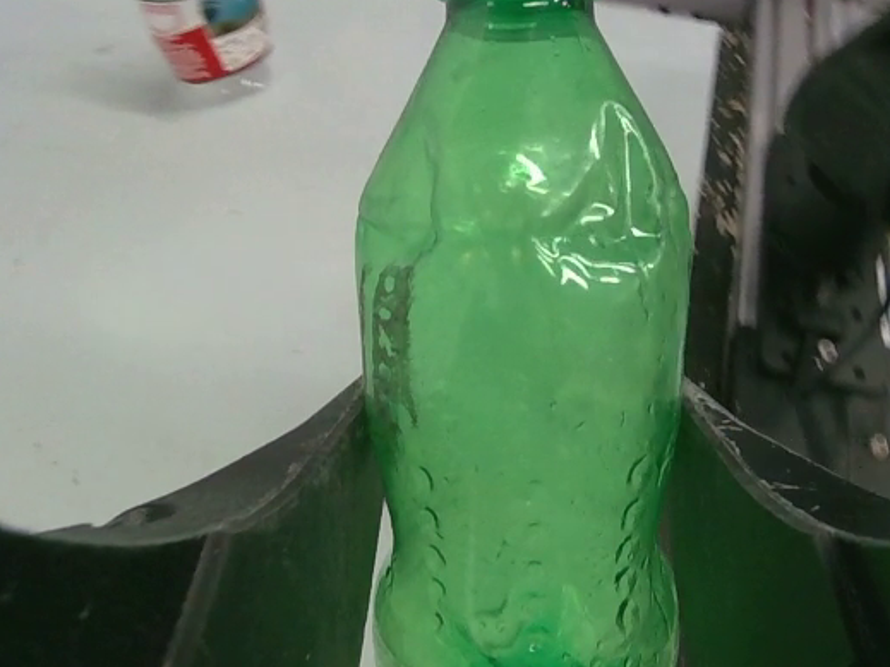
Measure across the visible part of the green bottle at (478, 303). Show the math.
Physical size ≈ 5.4 cm
Endpoints: (360, 303), (686, 303)
Size in the image = 686 - 360 = 326 px
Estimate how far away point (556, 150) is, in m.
0.099
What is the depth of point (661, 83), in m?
0.520
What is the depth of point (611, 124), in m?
0.103
